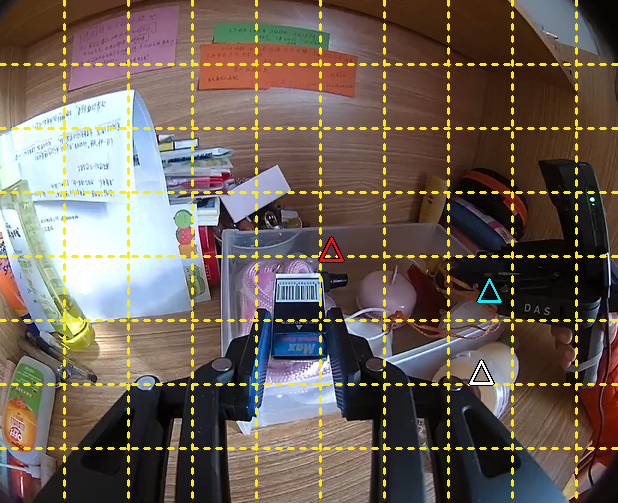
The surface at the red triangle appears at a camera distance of 10.8 in.
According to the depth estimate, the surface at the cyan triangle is 5.9 in from the camera.
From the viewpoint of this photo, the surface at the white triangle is 5.2 in away.
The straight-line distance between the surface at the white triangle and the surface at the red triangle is 7.6 in.
